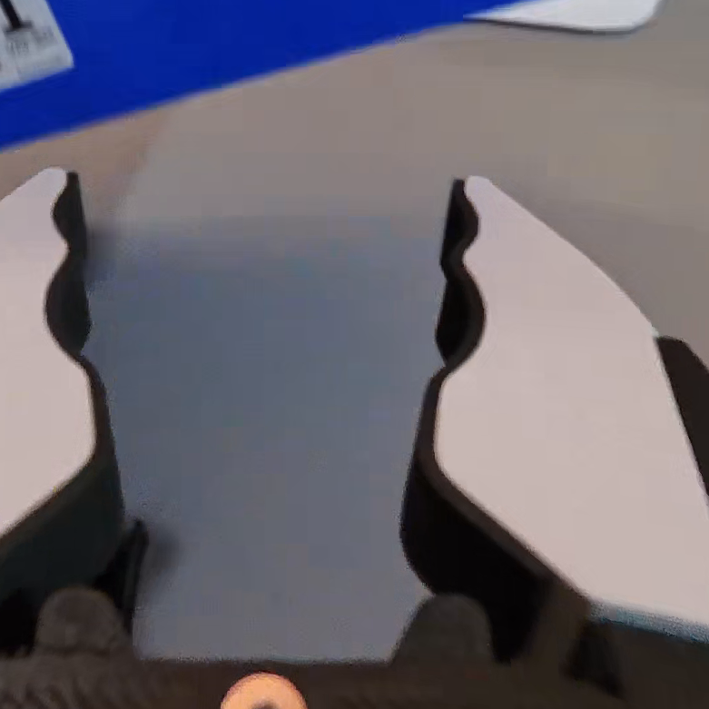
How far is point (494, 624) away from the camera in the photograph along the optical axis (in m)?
0.078

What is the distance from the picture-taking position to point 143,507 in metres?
0.234

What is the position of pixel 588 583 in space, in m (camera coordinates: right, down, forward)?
(0.020, 0.019, 0.072)

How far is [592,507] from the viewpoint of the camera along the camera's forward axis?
0.254ft

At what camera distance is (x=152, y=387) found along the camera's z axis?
26.4cm

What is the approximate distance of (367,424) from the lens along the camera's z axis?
25.0 centimetres

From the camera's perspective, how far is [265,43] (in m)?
0.146

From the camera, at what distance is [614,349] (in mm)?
95

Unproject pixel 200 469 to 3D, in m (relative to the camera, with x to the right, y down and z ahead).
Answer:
(-0.051, 0.034, 0.241)

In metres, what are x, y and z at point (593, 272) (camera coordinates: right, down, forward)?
(0.033, -0.013, 0.107)

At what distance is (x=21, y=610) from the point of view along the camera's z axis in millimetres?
71

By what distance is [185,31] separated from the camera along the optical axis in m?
0.141
